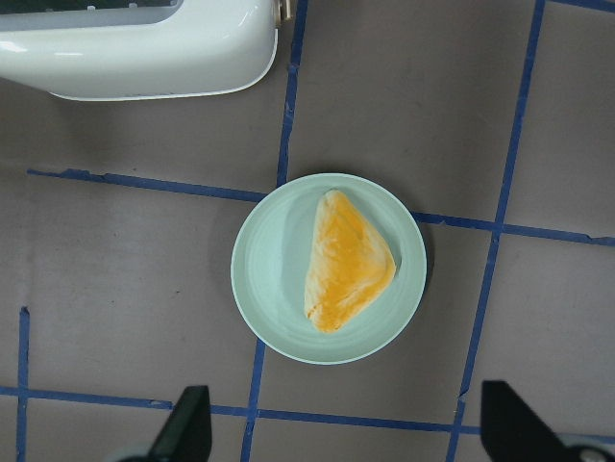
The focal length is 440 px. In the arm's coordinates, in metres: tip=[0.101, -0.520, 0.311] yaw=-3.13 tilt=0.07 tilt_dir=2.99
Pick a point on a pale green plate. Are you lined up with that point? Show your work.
Pale green plate: at (270, 262)
Spot straight below the gripper: (303, 256)
Gap right in the picture ≈ -0.034 m
Gap up in the picture ≈ -0.005 m
Picture right, in the arm's axes = (cos(yaw), sin(yaw)) = (cos(-3.13), sin(-3.13)) = (-1.000, -0.012)
Picture up, in the arm's axes = (-sin(yaw), cos(yaw)) = (0.012, -1.000)
Move = gap right × picture right + gap up × picture up = -0.034 × (-1.000, -0.012) + (-0.005) × (0.012, -1.000) = (0.034, 0.005) m
Target = tip + move = (0.101, -0.520) + (0.034, 0.005) = (0.135, -0.515) m
Distance to move = √(0.034² + 0.005²) = 0.034 m
Lined up (within 0.02 m)? 0.034 ≥ 0.02, so no
